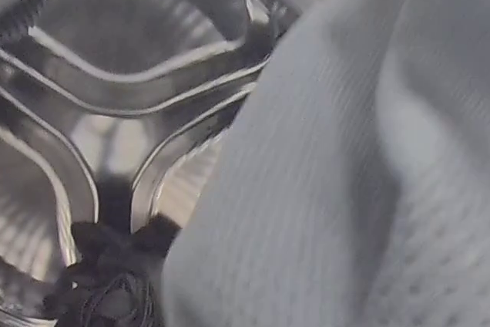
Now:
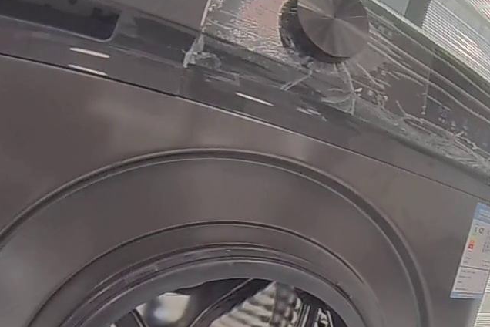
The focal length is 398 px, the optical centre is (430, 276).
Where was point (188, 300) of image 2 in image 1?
[144, 136]
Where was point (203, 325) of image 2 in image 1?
[161, 165]
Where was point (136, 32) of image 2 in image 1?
out of view
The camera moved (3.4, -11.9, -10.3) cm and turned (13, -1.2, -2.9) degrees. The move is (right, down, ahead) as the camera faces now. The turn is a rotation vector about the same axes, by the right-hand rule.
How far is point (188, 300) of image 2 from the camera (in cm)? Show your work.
In image 1: (144, 136)
Lens distortion: too large to triangulate
Depth ≈ 50.2 cm
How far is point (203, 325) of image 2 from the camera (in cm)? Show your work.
In image 1: (161, 165)
Lens distortion: too large to triangulate
Depth ≈ 52.8 cm
